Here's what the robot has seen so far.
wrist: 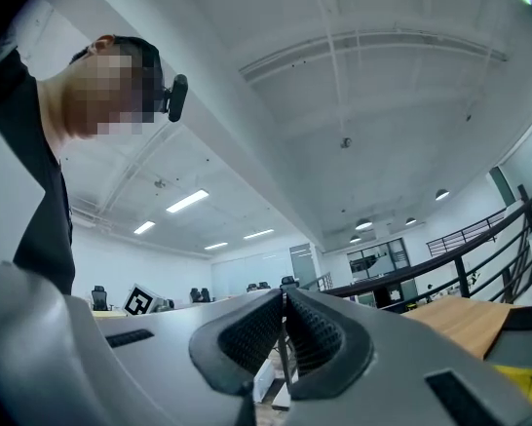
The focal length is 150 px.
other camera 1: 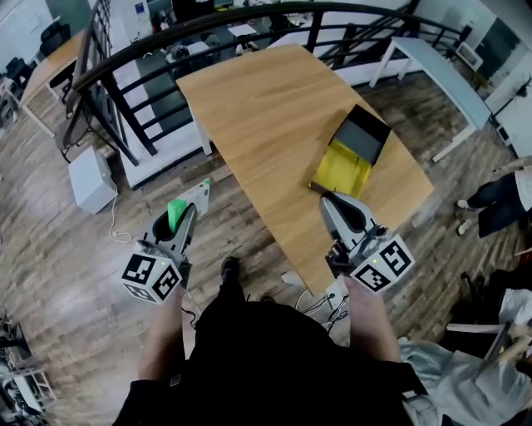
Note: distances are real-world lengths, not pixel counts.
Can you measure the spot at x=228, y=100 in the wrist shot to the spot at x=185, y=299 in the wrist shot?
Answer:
Approximately 7.61 m
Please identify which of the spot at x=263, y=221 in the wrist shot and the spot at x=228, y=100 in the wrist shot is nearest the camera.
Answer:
The spot at x=228, y=100 in the wrist shot
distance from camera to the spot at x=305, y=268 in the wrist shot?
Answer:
Approximately 5.40 m
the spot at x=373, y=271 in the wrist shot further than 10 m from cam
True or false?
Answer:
False
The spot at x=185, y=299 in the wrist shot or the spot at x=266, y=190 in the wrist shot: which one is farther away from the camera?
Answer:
The spot at x=185, y=299 in the wrist shot
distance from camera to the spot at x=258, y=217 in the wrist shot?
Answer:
Approximately 5.84 m
